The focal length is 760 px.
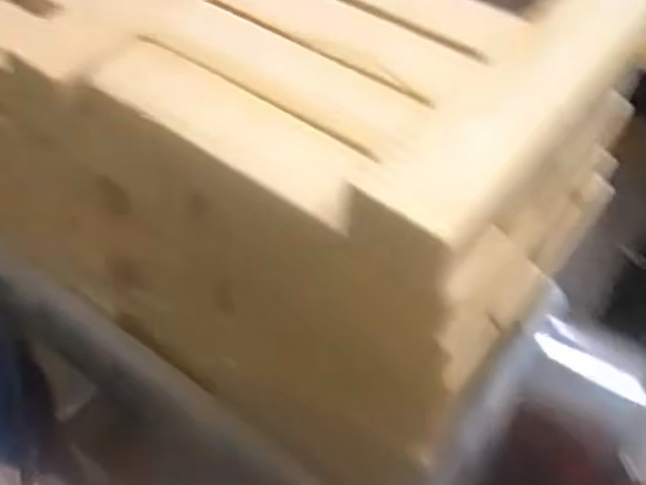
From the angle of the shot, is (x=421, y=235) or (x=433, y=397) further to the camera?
(x=433, y=397)

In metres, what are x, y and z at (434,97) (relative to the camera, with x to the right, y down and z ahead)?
(0.089, -0.120, 0.609)

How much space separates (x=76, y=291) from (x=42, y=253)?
0.059m

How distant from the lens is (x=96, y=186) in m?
0.717

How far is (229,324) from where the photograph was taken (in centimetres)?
73.1

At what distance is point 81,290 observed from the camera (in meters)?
0.879

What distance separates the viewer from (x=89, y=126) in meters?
0.637

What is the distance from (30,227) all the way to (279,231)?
0.415 m

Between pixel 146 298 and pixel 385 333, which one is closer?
pixel 385 333

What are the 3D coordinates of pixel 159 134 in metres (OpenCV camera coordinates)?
(-0.130, -0.086, 0.584)

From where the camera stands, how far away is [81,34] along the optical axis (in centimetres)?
66.5

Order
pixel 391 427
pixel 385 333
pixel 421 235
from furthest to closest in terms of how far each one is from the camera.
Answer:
pixel 391 427 → pixel 385 333 → pixel 421 235

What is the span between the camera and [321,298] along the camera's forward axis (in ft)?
1.949

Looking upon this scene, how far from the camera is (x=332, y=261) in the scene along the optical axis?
0.545m

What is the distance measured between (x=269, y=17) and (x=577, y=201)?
33.4 cm

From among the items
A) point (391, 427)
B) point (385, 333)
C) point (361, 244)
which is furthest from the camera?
point (391, 427)

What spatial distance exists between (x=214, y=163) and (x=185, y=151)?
0.096 feet

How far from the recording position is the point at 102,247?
79.0 cm

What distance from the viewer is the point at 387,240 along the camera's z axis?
1.559 feet

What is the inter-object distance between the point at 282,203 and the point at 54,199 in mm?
345

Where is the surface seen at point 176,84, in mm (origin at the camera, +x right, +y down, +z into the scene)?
(-122, -131, 606)

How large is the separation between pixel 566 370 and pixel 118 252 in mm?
447

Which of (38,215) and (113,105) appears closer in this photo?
(113,105)
